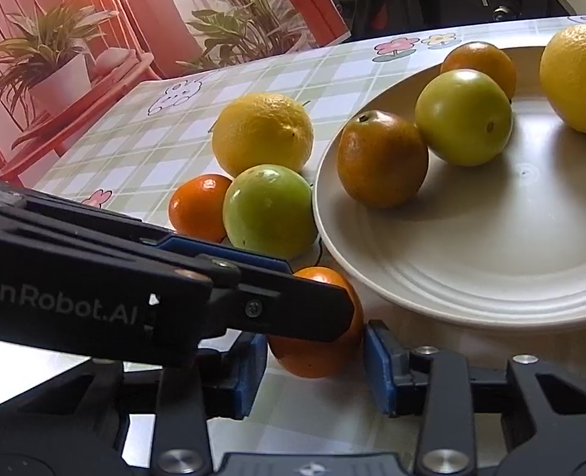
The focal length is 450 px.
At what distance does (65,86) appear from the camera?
2.645 feet

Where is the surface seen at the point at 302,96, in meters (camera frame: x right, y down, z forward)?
(0.007, -0.114, 0.354)

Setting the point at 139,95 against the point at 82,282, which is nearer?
the point at 82,282

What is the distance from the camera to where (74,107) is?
835mm

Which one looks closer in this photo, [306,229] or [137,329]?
[137,329]

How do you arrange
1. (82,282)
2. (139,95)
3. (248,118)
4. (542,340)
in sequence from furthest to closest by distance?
1. (139,95)
2. (248,118)
3. (542,340)
4. (82,282)

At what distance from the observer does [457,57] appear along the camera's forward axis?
217 millimetres

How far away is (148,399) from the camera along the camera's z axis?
84 mm

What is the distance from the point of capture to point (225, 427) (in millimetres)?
166

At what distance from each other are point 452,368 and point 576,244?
0.11m

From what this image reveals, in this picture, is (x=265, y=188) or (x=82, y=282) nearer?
(x=82, y=282)

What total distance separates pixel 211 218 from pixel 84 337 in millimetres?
156

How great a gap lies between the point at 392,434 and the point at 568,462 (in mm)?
98

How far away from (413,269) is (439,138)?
0.06 m

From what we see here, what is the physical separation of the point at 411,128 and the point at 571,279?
9.5 cm

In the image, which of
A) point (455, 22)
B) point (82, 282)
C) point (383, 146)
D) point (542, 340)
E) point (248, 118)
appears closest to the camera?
point (82, 282)

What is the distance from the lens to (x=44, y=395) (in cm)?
7.2

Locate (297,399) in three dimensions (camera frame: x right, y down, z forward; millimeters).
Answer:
(1, 61, 164)

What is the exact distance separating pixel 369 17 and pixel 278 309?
120.9 cm

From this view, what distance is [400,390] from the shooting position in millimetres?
91

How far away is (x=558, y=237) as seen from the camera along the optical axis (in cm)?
16.2

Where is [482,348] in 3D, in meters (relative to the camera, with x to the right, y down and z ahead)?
(0.069, 0.041, 0.152)

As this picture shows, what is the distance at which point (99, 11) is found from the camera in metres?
0.80
